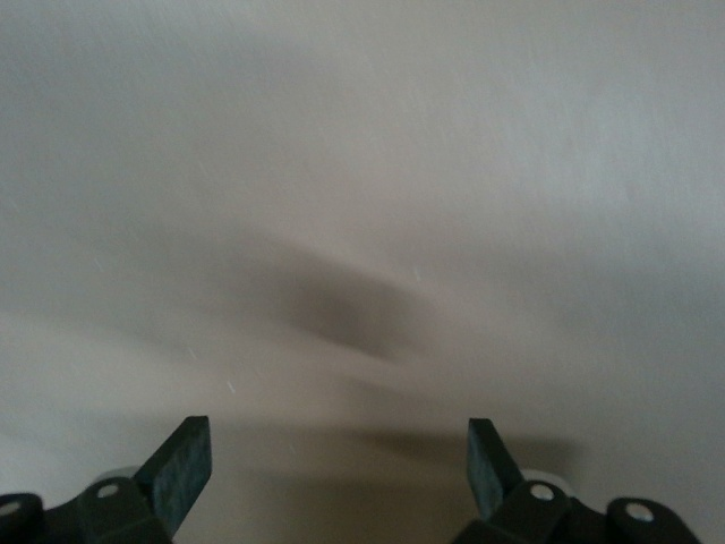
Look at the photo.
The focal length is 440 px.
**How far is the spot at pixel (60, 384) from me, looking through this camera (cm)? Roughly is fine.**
From the viewpoint of this photo, the spot at pixel (60, 384) is 22 cm away.

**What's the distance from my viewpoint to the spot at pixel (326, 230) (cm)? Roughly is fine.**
The distance from the camera to the spot at pixel (326, 230) is 19 cm.

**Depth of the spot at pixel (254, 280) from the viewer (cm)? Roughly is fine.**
The depth of the spot at pixel (254, 280) is 20 cm.

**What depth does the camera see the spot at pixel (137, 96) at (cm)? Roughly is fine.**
Seen from the camera, the spot at pixel (137, 96) lies at a depth of 17 cm.

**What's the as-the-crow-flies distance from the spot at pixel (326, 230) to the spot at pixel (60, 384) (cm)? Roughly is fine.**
The spot at pixel (326, 230) and the spot at pixel (60, 384) are 16 cm apart.

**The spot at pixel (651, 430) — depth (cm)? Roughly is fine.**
The spot at pixel (651, 430) appears at a camera distance of 22 cm.

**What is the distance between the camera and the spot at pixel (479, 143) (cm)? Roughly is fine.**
Looking through the camera, the spot at pixel (479, 143) is about 18 cm away.

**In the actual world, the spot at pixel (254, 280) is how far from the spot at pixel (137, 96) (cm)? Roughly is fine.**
Taking depth into account, the spot at pixel (254, 280) and the spot at pixel (137, 96) are 9 cm apart.

